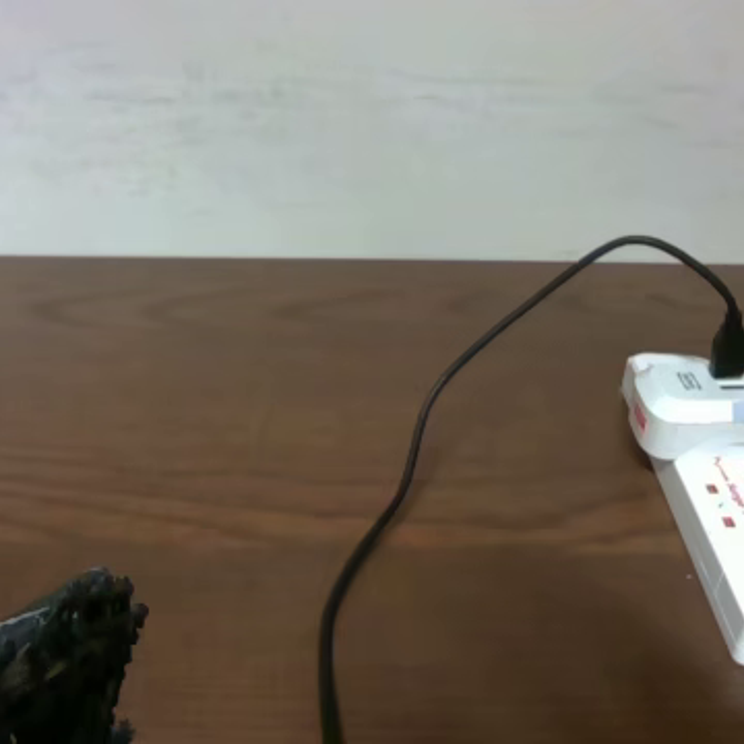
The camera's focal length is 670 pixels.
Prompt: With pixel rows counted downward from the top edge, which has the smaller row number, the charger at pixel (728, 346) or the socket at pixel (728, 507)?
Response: the charger

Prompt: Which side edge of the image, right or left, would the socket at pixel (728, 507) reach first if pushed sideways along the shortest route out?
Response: right

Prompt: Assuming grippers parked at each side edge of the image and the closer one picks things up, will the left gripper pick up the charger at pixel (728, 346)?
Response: no

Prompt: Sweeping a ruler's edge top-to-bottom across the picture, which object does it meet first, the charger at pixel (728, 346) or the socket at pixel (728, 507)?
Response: the charger

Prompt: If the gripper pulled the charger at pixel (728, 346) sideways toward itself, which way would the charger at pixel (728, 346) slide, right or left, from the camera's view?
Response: left

